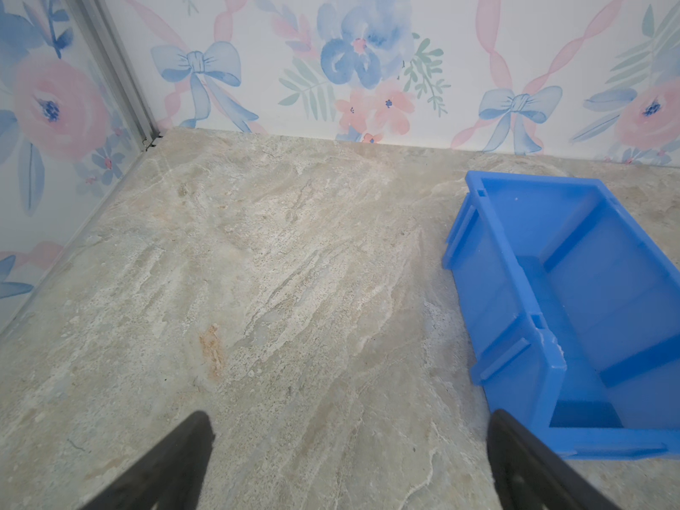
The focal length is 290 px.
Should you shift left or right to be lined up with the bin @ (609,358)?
right
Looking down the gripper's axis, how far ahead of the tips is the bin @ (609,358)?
147 mm
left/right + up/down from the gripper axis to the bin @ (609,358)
259 mm right, then 119 mm down
